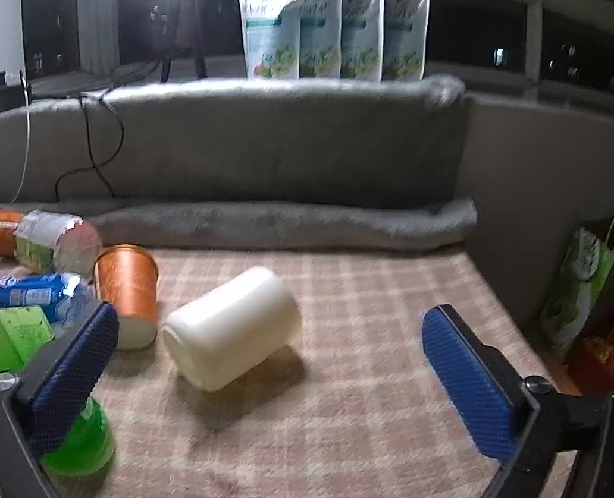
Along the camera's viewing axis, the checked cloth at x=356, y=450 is 23.2 centimeters out.
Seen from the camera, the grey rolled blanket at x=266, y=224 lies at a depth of 44.7 centimeters.
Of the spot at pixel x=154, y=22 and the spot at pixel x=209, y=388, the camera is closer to the spot at pixel x=209, y=388.
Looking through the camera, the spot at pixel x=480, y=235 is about 52.9 centimeters away.
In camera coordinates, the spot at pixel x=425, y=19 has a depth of 46.0 centimeters.
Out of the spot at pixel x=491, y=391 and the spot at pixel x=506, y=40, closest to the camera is the spot at pixel x=491, y=391.
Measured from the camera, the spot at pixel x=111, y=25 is 93.1 centimeters away.
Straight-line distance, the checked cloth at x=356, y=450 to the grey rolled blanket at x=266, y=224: 29.0 centimeters.
